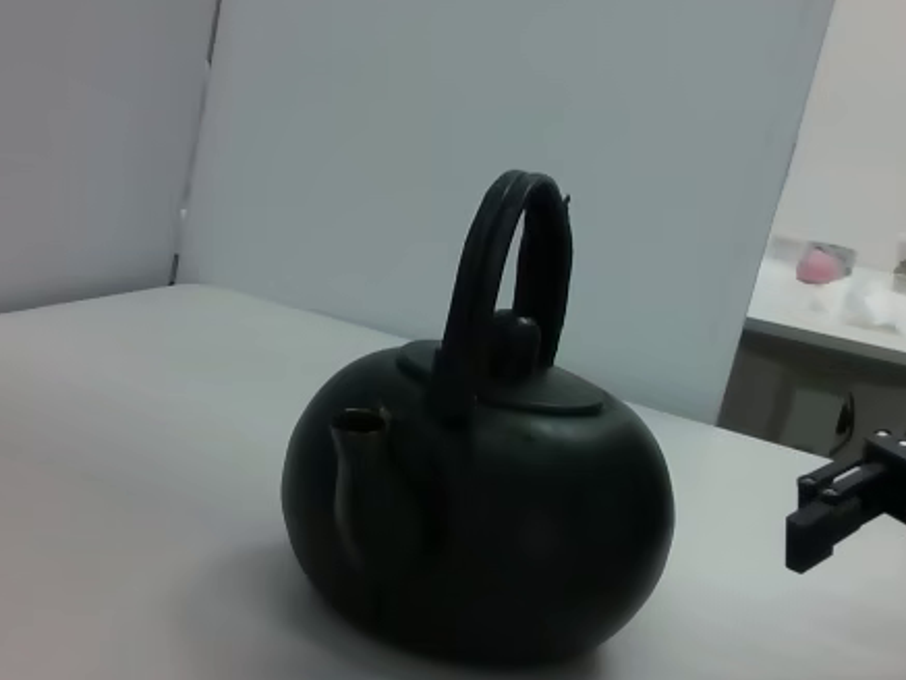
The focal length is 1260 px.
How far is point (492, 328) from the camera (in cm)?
40.7
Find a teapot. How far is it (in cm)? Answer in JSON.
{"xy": [477, 498], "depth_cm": 37.6}
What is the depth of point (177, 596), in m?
0.416
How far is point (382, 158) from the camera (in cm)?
86.9
